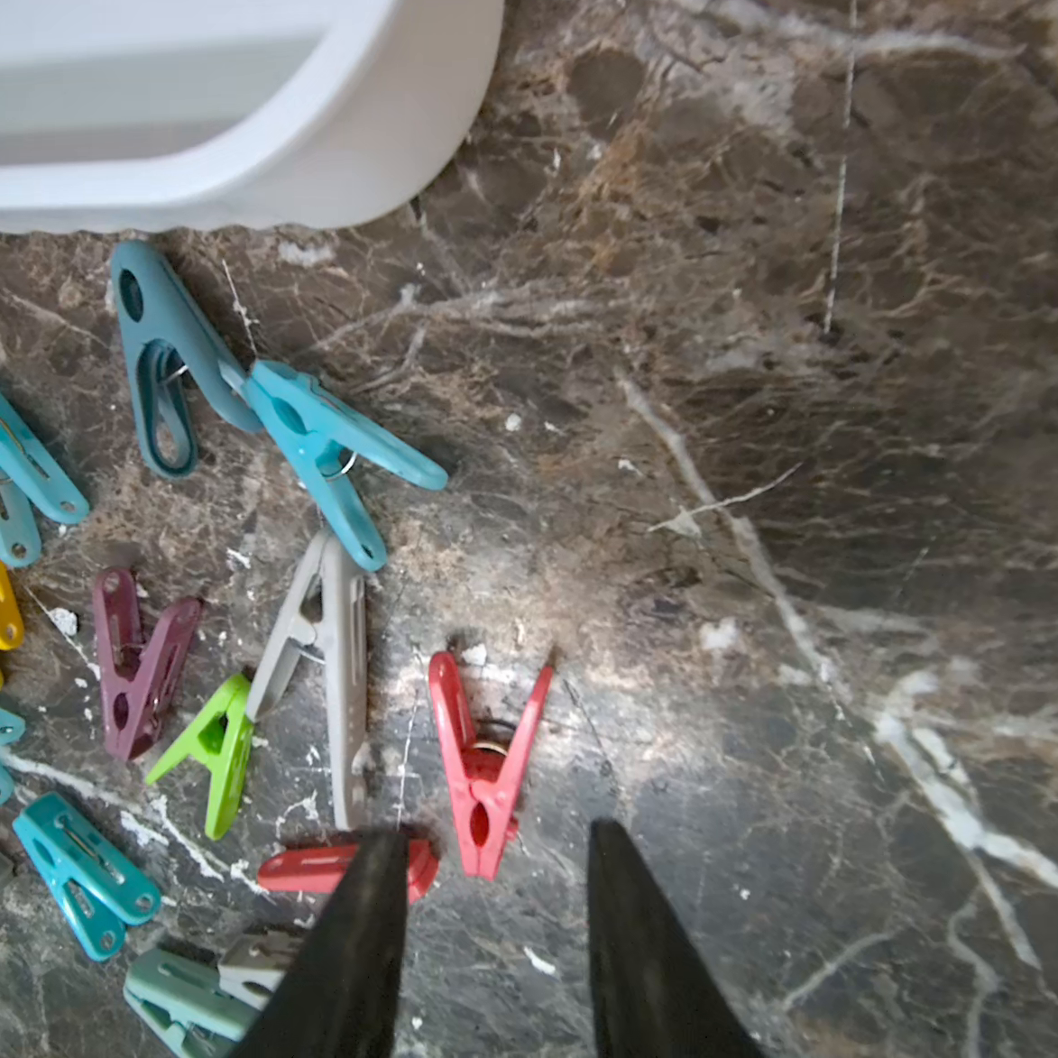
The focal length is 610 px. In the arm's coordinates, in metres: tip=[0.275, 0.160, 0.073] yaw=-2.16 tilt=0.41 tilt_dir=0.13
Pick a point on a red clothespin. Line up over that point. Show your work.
Red clothespin: at (483, 755)
Going straight down, the gripper lands at: (566, 685)
Error right in the picture ≈ -0.022 m
Error up in the picture ≈ -0.019 m
Picture right, in the arm's axes = (cos(yaw), sin(yaw)) = (cos(-2.16), sin(-2.16)) = (-0.556, -0.831)
Picture up, in the arm's axes = (-sin(yaw), cos(yaw)) = (0.831, -0.556)
Move = error right · picture right + error up · picture up = -0.022 · (-0.556, -0.831) + (-0.019) · (0.831, -0.556) = (-0.004, 0.029) m
Target = tip + move = (0.275, 0.160) + (-0.004, 0.029) = (0.271, 0.189) m
Distance to move = √((-0.004)² + 0.029²) = 0.029 m
Lined up to begin with (within 0.02 m)? 0.029 ≥ 0.02, so no
